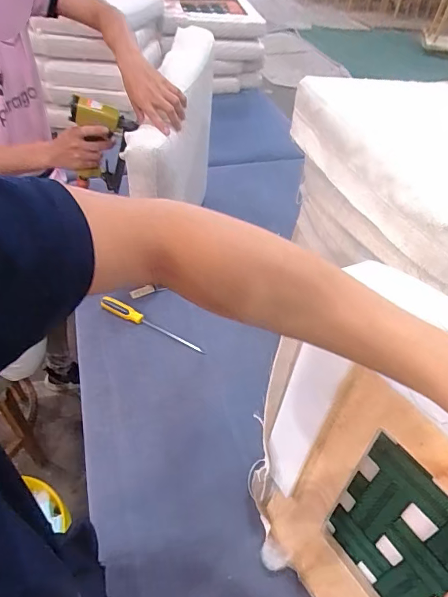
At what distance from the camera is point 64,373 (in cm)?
167.8

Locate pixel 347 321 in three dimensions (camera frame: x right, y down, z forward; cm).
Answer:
(8.9, 1.7, 30.4)

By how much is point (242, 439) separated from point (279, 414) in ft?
0.859

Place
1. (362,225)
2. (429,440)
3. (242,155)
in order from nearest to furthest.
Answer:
(429,440), (362,225), (242,155)

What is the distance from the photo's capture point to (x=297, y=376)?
546 millimetres

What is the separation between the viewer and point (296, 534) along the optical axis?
632 mm

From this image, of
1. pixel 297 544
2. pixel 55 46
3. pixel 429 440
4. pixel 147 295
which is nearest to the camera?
pixel 429 440

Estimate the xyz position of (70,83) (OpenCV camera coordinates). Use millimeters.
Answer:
(-591, -829, 1622)

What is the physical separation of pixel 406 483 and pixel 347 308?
27.8 centimetres

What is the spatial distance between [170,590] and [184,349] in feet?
1.538

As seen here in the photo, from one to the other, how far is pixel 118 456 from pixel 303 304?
0.626 metres

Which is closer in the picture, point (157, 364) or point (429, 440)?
point (429, 440)

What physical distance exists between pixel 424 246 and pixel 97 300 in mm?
755

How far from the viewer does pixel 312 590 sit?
0.638 metres

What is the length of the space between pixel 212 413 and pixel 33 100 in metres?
0.837

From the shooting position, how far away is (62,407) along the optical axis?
1.691m

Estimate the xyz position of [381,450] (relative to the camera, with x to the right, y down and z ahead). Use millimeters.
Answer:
(181, 175, 485)

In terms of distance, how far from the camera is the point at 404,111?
0.890 m

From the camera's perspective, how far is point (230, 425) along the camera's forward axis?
32.76 inches

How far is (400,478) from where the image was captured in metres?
0.472

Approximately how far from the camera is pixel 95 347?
0.944 meters

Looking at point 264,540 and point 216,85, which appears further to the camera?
point 216,85

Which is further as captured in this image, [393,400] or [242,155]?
[242,155]
